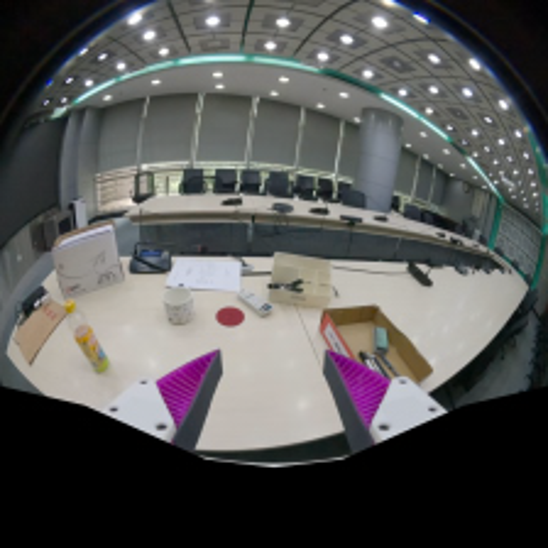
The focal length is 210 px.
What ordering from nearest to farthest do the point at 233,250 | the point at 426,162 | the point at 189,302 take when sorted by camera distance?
the point at 189,302
the point at 233,250
the point at 426,162

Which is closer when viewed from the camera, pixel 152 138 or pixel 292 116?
pixel 152 138

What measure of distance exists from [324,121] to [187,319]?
253.07 inches

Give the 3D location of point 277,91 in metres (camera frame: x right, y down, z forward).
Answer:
(0.075, -4.084, 3.472)

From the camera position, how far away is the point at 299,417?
0.388 metres

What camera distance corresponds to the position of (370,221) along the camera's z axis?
2291 millimetres

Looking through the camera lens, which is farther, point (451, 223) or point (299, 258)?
point (451, 223)

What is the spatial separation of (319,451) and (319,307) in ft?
3.778

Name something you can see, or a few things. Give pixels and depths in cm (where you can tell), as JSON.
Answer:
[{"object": "tan upright box", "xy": [302, 277]}, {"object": "yellow bottle", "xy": [91, 346]}, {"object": "pale table", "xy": [270, 343], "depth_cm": 58.0}, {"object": "open cardboard box", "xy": [397, 336], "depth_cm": 58.2}, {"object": "curved desk", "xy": [294, 226], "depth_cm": 216.4}, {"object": "white box", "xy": [86, 255]}]

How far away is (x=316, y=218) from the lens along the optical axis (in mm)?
2052

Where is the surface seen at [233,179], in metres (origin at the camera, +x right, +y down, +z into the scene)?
(-0.967, -2.223, 4.689)

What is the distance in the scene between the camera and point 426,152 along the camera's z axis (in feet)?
16.599

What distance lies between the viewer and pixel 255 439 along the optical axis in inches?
13.06

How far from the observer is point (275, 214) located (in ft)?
6.395

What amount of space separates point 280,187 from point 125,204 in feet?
12.993

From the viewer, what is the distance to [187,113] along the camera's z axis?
12.011 ft

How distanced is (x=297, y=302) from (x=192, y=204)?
1.800 m

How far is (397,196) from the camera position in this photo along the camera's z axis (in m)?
6.519
